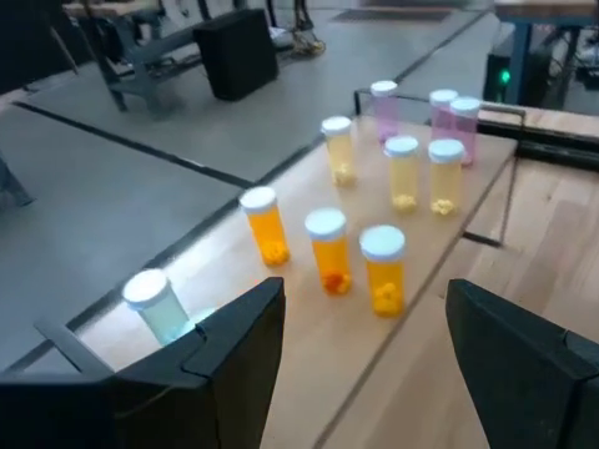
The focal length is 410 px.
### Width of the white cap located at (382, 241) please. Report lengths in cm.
2.6 centimeters

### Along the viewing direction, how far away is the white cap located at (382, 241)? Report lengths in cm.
23.7 centimeters

